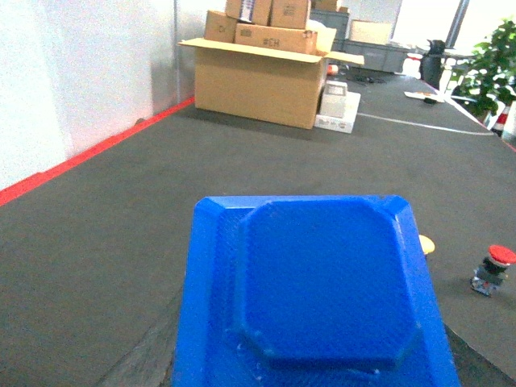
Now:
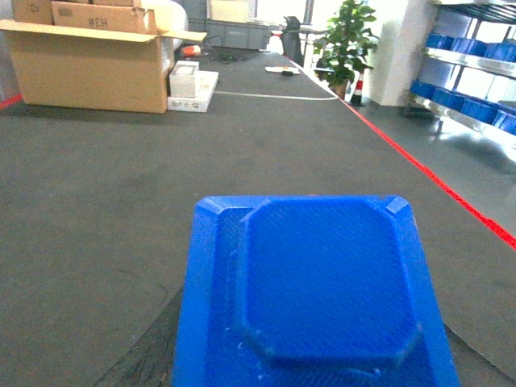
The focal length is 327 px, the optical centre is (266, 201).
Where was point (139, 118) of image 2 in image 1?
[289, 132]
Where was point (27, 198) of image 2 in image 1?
[204, 194]
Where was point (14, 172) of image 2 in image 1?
[192, 168]
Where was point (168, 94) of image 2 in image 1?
[317, 112]
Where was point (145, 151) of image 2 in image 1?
[298, 165]
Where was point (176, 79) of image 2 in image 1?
[328, 98]
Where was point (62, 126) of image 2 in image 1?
[225, 131]
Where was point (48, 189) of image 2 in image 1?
[219, 188]
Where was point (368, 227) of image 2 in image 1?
on the gripper
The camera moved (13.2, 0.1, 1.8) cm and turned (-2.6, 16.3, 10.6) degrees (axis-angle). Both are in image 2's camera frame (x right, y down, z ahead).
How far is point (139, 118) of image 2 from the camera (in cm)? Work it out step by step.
Match in image 1: (289, 132)
Lens distortion: small
With the camera's turn undone = (289, 132) rotated by (2.6, -16.3, -10.6) degrees = (180, 120)
Shift in x = 180 - 139 = 41 px
Pixels from centre = 180 - 266 = -86 px
Depth = (focal length * move right - pixels from centre * move ahead) / shift = (327 * 13.2 - (-86) * 1.8) / 41 = (4316.4 - (-154.8)) / 41 = 4471.2 / 41 = 109.1 cm
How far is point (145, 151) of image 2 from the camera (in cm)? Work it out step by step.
Match in image 1: (298, 165)
Lens distortion: small
With the camera's turn undone = (298, 165) rotated by (2.6, -16.3, -10.6) degrees = (196, 153)
Shift in x = 196 - 145 = 51 px
Pixels from centre = 196 - 266 = -70 px
Depth = (focal length * move right - pixels from centre * move ahead) / shift = (327 * 13.2 - (-70) * 1.8) / 51 = (4316.4 - (-126)) / 51 = 4442.4 / 51 = 87.1 cm
